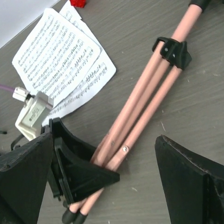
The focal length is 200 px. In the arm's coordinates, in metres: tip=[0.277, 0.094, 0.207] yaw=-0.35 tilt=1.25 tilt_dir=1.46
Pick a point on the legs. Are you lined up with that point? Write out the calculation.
Legs: at (145, 88)
Going straight down, the gripper lands at: (180, 157)
Error right in the picture: about -0.022 m
Error up in the picture: about 0.095 m
Picture right, in the arm's axes = (cos(yaw), sin(yaw)) = (cos(-0.35), sin(-0.35)) = (0.939, -0.343)
Picture up, in the arm's axes = (-sin(yaw), cos(yaw)) = (0.343, 0.939)
Move = error right * picture right + error up * picture up = -0.022 * (0.939, -0.343) + 0.095 * (0.343, 0.939) = (0.012, 0.097) m
Goal = tip + move = (0.277, 0.094) + (0.012, 0.097) = (0.289, 0.191) m
Length of the move = sqrt(0.012^2 + 0.097^2) = 0.098 m
Lined up (within 0.02 m)? 0.098 >= 0.02, so no
